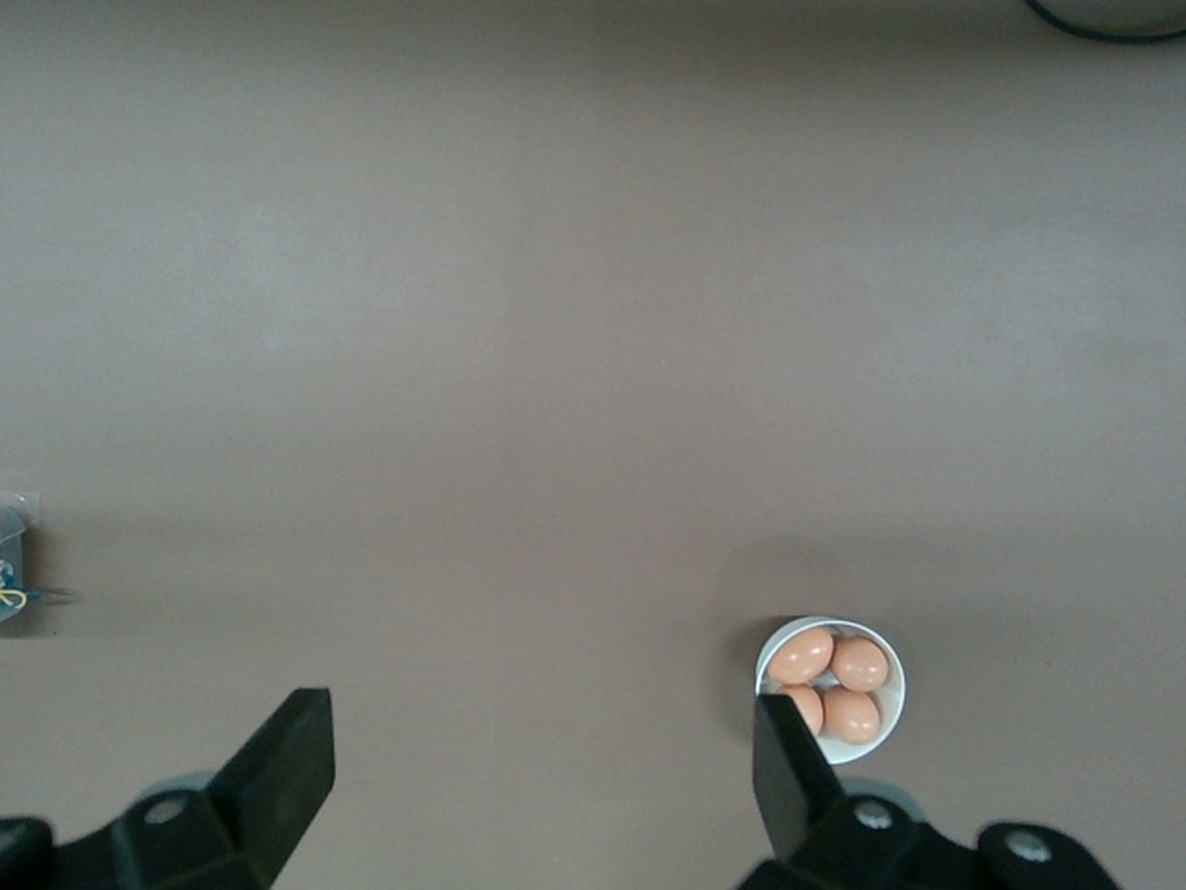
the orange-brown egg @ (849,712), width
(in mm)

42 mm

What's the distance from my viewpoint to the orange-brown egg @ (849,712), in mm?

563 mm

